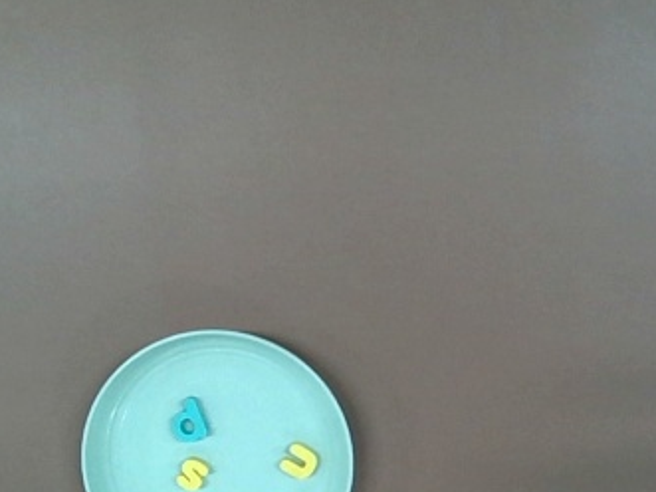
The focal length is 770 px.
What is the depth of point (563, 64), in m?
0.536
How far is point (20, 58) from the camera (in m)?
0.543
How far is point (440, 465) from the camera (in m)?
0.583
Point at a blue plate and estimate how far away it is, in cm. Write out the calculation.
Pixel: (217, 437)
Edge pixels: (82, 460), (351, 460)
Apparent span = 351 - 82 = 269 px
Actual span ≈ 19.9 cm
Distance from the camera = focal length · actual span / apparent span = 770 · 19.9 / 269 = 57.0 cm
